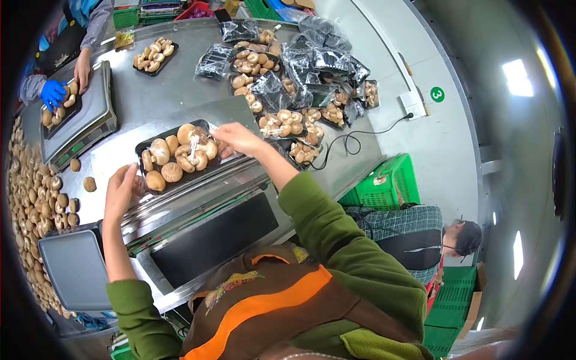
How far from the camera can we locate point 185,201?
1.279 feet

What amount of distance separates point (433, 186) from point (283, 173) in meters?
1.19

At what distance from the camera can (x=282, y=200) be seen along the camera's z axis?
1.395 ft

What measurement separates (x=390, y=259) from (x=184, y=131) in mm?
473

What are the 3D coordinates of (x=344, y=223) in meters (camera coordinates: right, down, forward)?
(0.108, 0.092, 0.324)

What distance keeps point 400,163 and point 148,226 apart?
115.9 cm

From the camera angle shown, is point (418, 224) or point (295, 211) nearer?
point (295, 211)

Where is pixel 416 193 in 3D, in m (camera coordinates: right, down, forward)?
(0.951, 0.140, 1.100)

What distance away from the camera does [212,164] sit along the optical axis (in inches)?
16.24

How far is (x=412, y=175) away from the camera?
109.2cm

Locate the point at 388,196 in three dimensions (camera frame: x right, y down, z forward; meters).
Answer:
(0.559, 0.124, 0.899)

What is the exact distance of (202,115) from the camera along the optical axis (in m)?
0.44

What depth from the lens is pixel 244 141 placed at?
1.341ft

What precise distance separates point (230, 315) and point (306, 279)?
0.12 m

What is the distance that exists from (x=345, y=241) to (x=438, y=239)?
588 mm

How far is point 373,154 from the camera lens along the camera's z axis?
3.862ft

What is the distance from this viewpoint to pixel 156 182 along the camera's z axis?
1.050 feet

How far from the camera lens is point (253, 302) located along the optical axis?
184 millimetres

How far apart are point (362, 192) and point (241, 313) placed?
1015 mm
